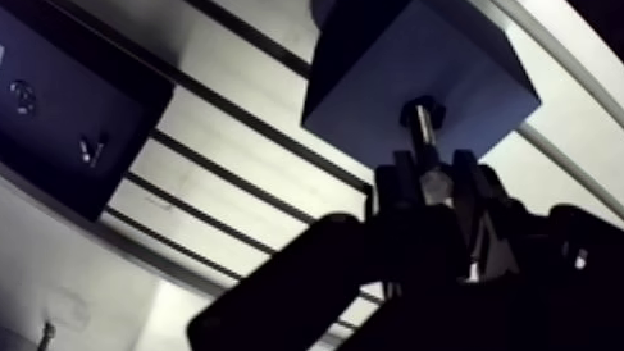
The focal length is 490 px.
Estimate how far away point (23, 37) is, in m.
0.258
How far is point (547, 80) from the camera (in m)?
0.270
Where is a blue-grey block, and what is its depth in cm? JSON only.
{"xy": [414, 62], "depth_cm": 18.9}
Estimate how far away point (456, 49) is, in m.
0.185
